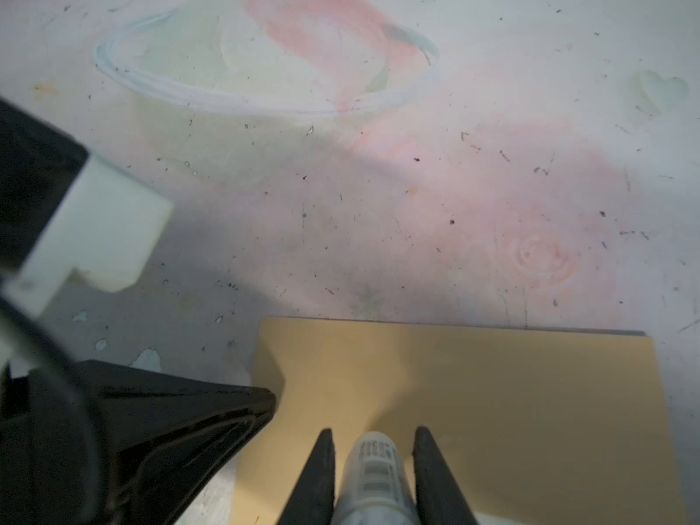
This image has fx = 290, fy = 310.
The camera sees the point at (271, 262) at a depth of 19.1 cm.
The camera is separated from the point at (225, 283) by 18.9 cm.
The camera is separated from the point at (386, 185) by 20.0 cm.
The real-world distance between the point at (225, 283) and the point at (534, 449) is approximately 19.4 cm.
